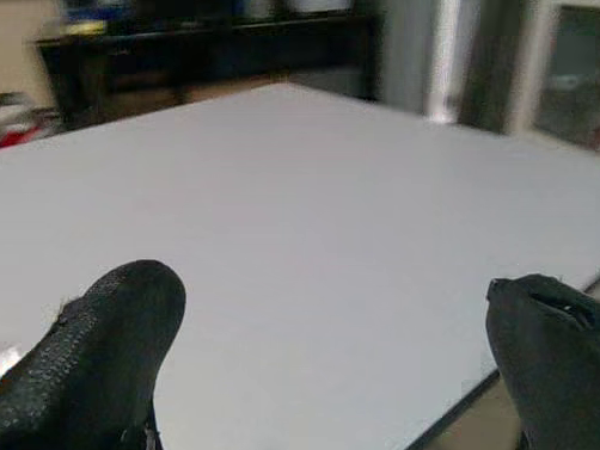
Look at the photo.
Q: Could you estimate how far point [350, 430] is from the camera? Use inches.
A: ~9.3 inches
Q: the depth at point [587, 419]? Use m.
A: ~0.070 meters
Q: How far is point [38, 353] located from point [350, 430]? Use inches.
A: ~7.9 inches
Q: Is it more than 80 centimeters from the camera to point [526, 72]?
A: Yep
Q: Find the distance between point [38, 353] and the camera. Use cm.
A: ~6.5 centimeters
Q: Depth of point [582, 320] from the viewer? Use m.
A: ~0.076 meters
